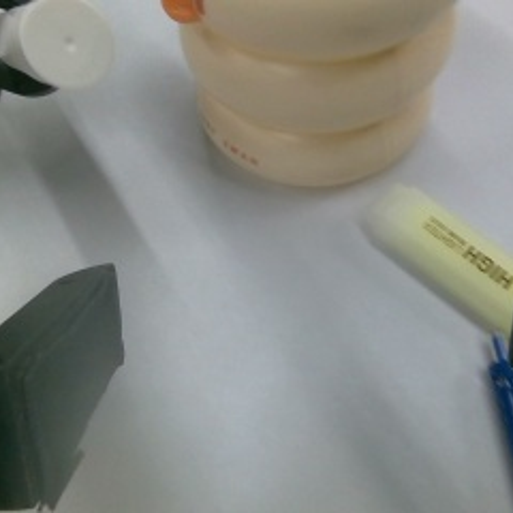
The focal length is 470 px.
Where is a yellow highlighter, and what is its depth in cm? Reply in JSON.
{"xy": [445, 255], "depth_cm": 16.9}
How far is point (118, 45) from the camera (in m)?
0.251
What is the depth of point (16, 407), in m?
0.060
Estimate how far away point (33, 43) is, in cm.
15.2
